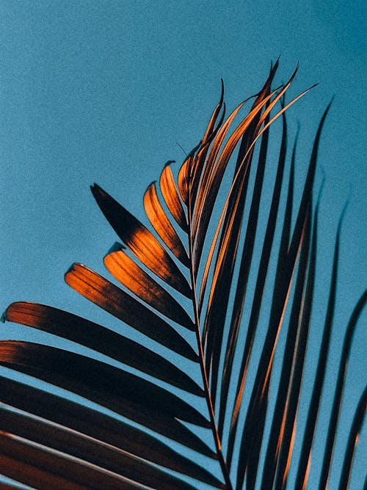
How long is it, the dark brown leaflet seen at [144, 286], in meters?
Roughly 0.20 metres.

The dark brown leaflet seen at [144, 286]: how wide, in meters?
Roughly 0.04 metres.

